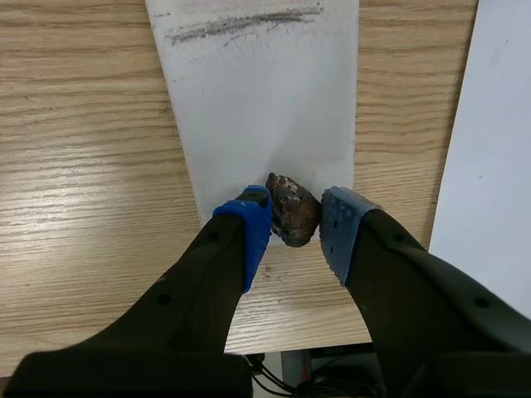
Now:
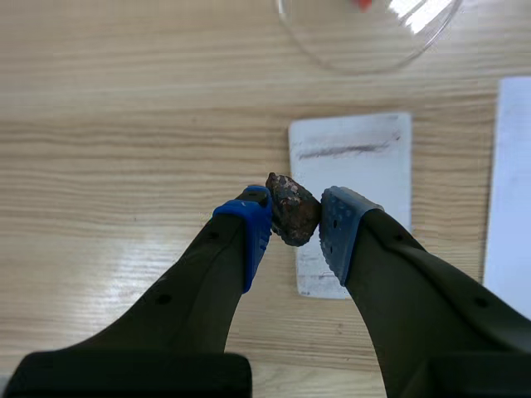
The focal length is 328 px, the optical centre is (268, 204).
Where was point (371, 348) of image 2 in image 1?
[306, 286]
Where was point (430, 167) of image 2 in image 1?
[382, 45]
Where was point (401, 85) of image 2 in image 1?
out of view
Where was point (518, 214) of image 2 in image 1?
[489, 110]
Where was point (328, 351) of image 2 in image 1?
[256, 297]
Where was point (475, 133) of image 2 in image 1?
out of view
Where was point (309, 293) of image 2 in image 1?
hidden
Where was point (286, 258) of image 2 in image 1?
[185, 199]
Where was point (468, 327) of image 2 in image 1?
on the gripper
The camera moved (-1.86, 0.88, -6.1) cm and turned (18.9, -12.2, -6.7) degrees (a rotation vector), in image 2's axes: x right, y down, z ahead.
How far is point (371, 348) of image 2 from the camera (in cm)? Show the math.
Match in image 1: (306, 286)
Lens distortion: small
Without the rotation = (306, 286) rotated by (-18.9, 12.2, 6.7) degrees = (373, 435)
Shift in y = 435 - 348 = 87 px
Pixels from centre = 435 - 204 = 231 px
Depth = (focal length × move down - pixels from centre × move ahead) / shift = (328 × 0.88 - 231 × (-6.1)) / 87 = (288.64 - (-1409.1)) / 87 = 1697.74 / 87 = 19.5 cm
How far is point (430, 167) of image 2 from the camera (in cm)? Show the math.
Match in image 1: (382, 45)
Lens distortion: small
Without the rotation = (382, 45) rotated by (-18.9, 12.2, 6.7) degrees = (465, 173)
Shift in x = 465 - 430 = 35 px
Pixels from centre = 465 - 268 = 197 px
Depth = (focal length × move right - pixels from centre × move ahead) / shift = (328 × (-1.86) - 197 × (-6.1)) / 35 = (-610.08 - (-1201.7)) / 35 = 591.62 / 35 = 16.9 cm
